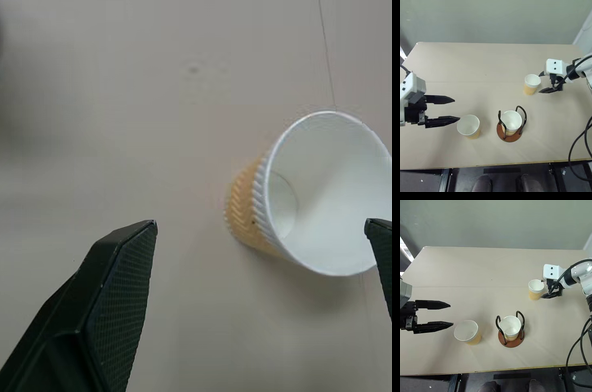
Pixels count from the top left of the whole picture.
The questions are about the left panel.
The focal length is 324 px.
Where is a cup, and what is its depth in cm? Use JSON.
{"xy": [322, 196], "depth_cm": 20.8}
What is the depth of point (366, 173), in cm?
17.8
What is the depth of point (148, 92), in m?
0.215
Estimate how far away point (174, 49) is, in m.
0.223
